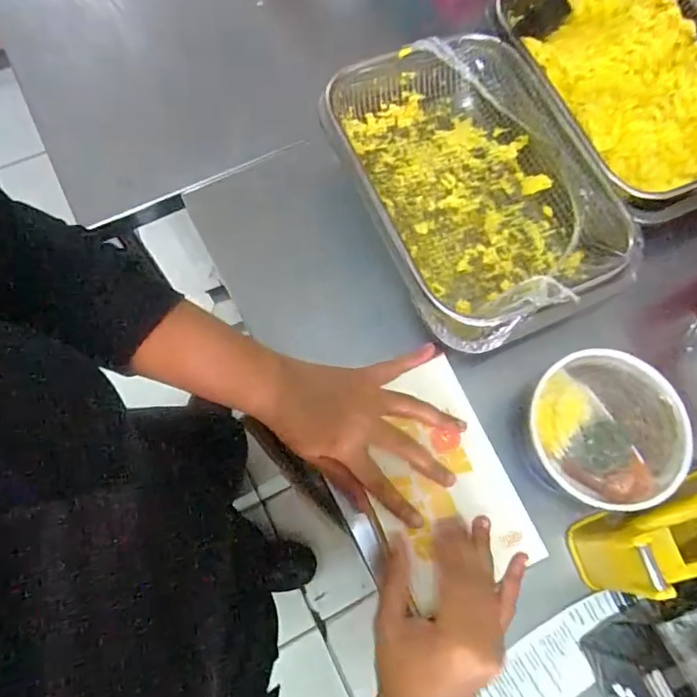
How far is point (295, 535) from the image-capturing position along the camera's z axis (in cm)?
130.3

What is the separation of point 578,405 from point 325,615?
3.295 feet

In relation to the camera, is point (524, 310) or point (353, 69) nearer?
point (524, 310)

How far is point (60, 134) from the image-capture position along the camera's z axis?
62.4 centimetres

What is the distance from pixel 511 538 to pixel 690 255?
0.37 metres

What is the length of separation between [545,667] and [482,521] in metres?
0.14

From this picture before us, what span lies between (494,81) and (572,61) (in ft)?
0.30

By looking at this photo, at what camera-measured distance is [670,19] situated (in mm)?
578

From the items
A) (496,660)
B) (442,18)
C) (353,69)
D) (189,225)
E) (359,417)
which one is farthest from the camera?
(442,18)

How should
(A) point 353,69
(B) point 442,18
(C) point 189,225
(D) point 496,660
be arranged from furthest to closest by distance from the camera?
(B) point 442,18 > (C) point 189,225 > (A) point 353,69 > (D) point 496,660

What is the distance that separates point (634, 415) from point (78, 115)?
67.3 cm

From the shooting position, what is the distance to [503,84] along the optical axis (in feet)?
1.80

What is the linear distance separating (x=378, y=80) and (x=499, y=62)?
12.5 cm

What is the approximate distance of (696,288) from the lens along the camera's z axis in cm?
57.6

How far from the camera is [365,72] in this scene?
0.54 metres

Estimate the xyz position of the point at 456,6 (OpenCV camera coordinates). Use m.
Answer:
(0.150, -0.475, 0.741)

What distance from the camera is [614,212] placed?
1.600 feet

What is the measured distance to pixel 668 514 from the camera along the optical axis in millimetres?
430

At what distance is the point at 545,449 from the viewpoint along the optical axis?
0.44 m

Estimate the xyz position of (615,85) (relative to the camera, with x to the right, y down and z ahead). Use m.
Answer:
(0.277, -0.273, 0.554)

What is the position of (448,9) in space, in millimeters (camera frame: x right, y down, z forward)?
(139, -473, 745)

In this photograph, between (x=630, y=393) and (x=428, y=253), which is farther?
(x=428, y=253)

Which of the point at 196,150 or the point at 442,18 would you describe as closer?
the point at 196,150
